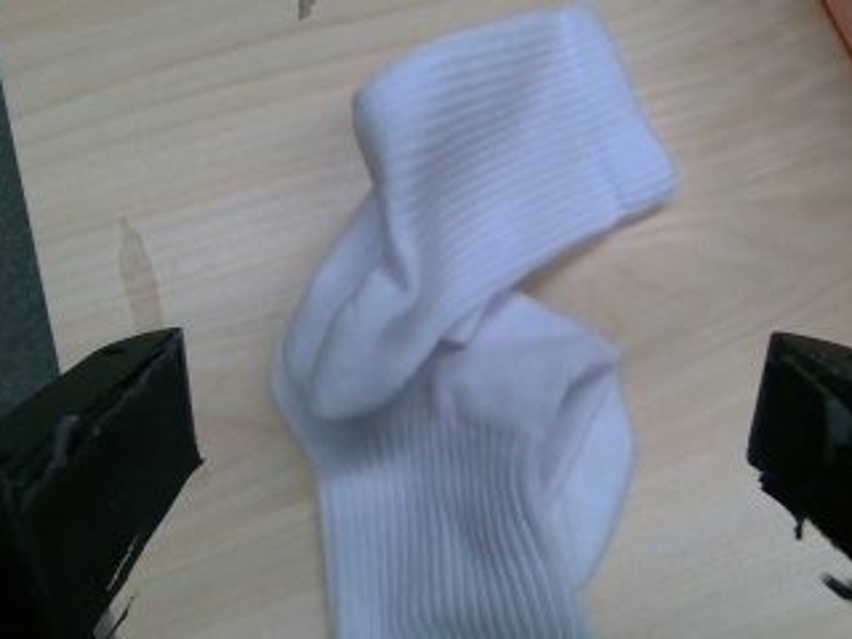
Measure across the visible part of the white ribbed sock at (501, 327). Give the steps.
Physical size ≈ 9.2 cm
Opposite edges: (302, 298), (610, 344)
Apparent size = sqrt((610 - 302)^2 + (344 - 298)^2) = 311 px
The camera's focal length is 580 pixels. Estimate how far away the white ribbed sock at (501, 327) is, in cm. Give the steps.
Distance = focal length * physical size / apparent size = 580 * 9.2 / 311 = 17.2 cm
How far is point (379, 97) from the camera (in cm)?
14.8
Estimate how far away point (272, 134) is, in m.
0.20
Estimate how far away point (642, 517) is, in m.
0.17
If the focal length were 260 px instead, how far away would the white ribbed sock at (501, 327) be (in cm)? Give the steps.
Distance = focal length * physical size / apparent size = 260 * 9.2 / 311 = 7.7 cm
